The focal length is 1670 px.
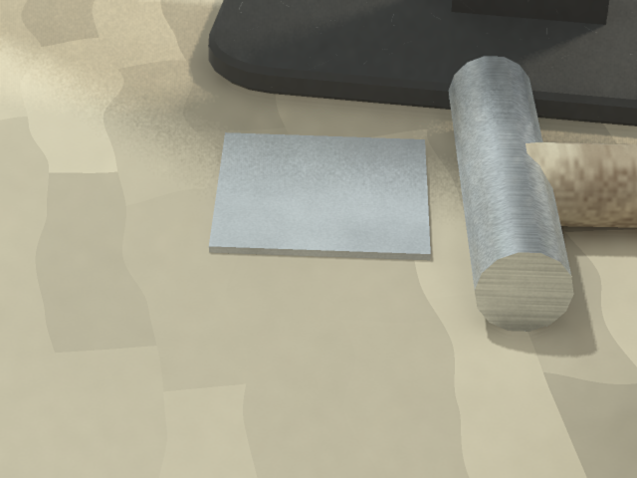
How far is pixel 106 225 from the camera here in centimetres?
49.6

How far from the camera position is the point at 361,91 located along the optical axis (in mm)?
557

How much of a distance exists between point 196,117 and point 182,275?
0.090 m

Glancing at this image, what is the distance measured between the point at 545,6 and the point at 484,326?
6.74 inches

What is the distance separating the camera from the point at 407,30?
583 millimetres

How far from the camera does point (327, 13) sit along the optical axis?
59.3cm

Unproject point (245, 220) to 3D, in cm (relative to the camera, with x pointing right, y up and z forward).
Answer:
(-2.2, 0.5, 49.6)

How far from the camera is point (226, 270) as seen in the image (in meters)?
0.479

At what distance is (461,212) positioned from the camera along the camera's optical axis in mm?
507

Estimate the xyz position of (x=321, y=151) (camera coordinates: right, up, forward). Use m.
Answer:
(0.001, 0.028, 0.530)

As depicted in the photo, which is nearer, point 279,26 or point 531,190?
point 531,190

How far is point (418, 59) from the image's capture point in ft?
1.857

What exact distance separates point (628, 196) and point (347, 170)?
0.292 ft

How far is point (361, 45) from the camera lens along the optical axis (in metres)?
0.573

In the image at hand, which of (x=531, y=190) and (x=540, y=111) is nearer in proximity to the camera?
(x=531, y=190)

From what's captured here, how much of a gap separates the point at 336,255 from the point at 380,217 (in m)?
0.022

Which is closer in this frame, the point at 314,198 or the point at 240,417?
the point at 240,417
